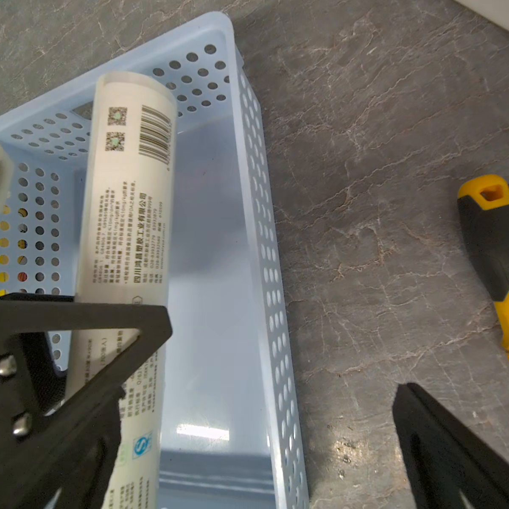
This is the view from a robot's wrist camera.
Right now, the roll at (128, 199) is 12 cm from the gripper tips.
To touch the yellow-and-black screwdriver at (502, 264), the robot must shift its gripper 14 cm right, 1 cm up and 8 cm forward.
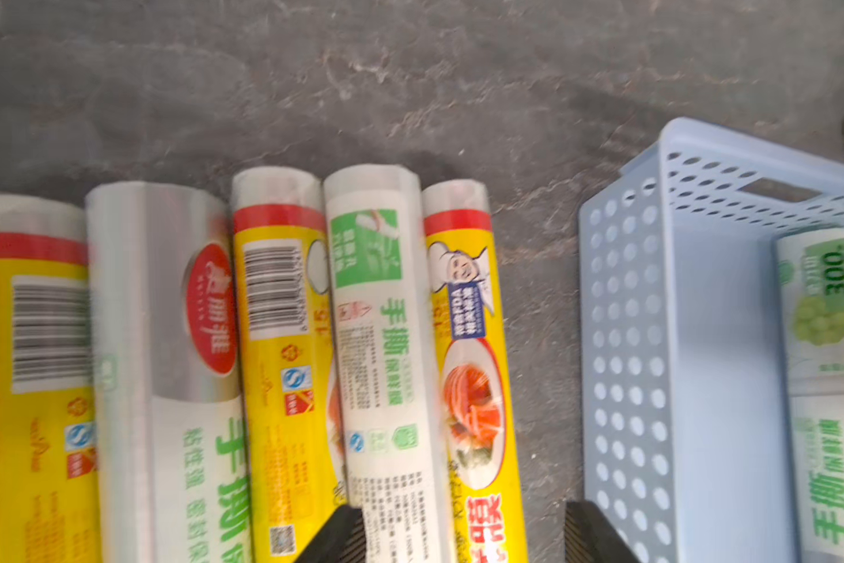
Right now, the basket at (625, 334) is 16 cm from the gripper tips.
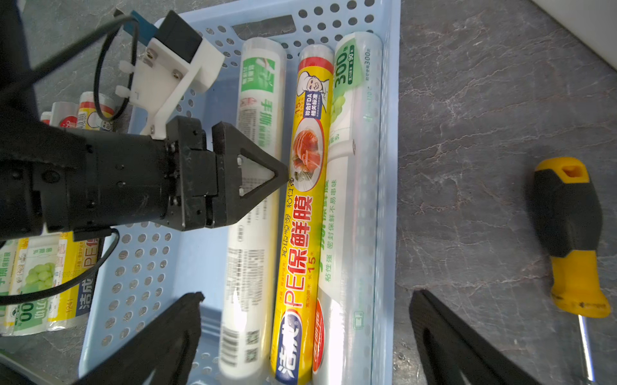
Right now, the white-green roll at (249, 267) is 12 cm from the gripper tips.
